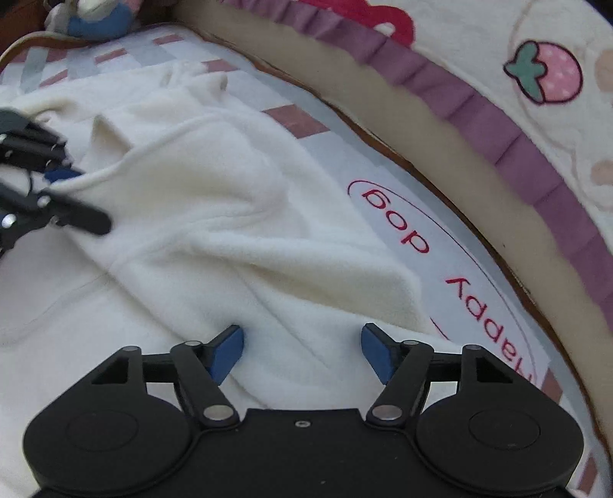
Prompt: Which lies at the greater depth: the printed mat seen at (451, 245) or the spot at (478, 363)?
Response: The printed mat seen at (451, 245).

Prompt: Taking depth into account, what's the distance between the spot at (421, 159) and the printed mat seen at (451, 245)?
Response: Approx. 4.3in.

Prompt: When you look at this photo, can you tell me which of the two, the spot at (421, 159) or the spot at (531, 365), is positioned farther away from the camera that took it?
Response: The spot at (421, 159).

